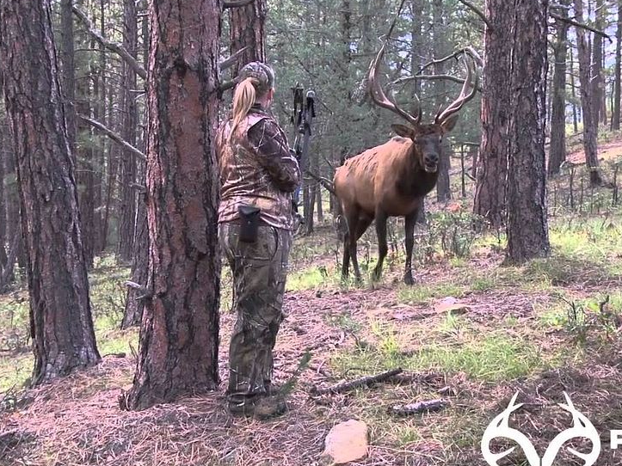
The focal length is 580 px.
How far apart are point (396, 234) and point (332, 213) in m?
12.5

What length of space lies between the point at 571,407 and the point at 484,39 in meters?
9.27

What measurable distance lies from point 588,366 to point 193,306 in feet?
9.04

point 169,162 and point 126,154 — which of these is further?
point 126,154

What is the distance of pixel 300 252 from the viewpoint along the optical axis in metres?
15.5

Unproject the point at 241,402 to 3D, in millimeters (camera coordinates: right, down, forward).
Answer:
(-459, 1132, 3929)

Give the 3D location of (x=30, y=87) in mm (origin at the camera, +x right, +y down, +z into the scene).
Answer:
(-2536, -1325, 5566)

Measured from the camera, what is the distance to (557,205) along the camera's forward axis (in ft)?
50.4

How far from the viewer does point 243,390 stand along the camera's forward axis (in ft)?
12.9

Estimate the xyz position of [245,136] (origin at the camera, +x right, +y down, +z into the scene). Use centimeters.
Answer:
(-41, -62, 381)

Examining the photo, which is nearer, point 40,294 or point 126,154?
point 40,294

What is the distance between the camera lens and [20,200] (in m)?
5.76

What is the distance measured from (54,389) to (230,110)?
3.08 m

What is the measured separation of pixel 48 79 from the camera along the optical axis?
565cm

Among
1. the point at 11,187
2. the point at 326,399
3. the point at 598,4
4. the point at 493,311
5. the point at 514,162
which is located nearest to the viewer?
the point at 326,399

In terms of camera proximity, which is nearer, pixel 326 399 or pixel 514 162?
pixel 326 399

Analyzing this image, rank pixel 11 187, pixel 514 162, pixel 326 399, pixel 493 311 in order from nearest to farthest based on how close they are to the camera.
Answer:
1. pixel 326 399
2. pixel 493 311
3. pixel 514 162
4. pixel 11 187

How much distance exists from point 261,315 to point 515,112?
192 inches

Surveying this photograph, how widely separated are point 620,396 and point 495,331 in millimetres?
1660

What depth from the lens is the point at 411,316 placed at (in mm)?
5954

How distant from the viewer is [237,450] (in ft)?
11.7

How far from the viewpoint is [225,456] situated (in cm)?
352

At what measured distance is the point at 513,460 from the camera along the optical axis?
289 centimetres
